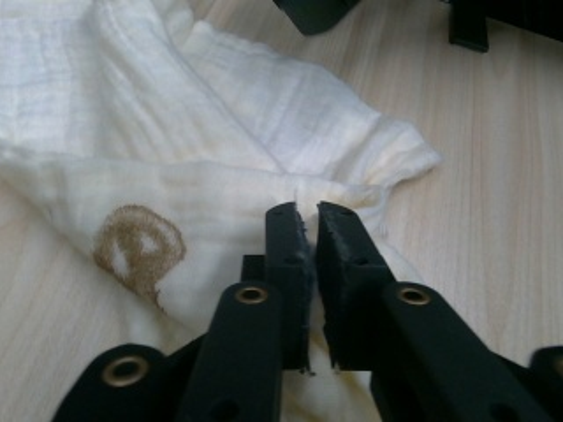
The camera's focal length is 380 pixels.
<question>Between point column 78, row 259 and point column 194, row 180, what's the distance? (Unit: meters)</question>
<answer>0.057 meters.</answer>
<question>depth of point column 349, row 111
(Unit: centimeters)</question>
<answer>17.2 centimeters.</answer>
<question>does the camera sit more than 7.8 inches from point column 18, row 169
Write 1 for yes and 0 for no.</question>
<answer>0</answer>
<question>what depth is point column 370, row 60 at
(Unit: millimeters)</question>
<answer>198 millimeters.</answer>
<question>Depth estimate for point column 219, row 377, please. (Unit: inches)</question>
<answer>2.1 inches.</answer>
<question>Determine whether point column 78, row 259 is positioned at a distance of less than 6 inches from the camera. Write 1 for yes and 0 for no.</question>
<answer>1</answer>
